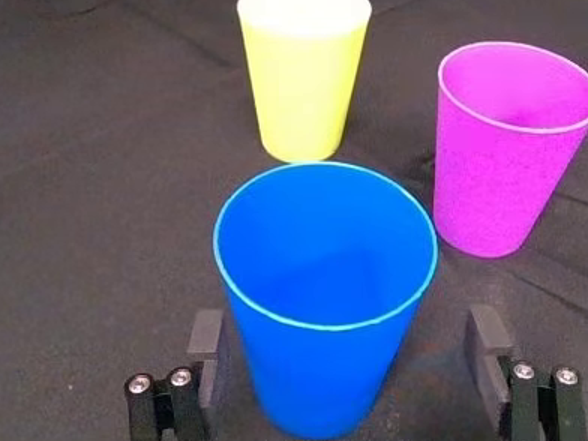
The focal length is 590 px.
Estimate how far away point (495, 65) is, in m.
0.262
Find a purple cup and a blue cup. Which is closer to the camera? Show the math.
Purple cup: pixel (518, 108), depth ≈ 27.0 cm
Blue cup: pixel (324, 248), depth ≈ 20.9 cm
Depths: 20.9 < 27.0
Answer: blue cup
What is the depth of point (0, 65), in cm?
38.6
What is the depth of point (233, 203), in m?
0.176
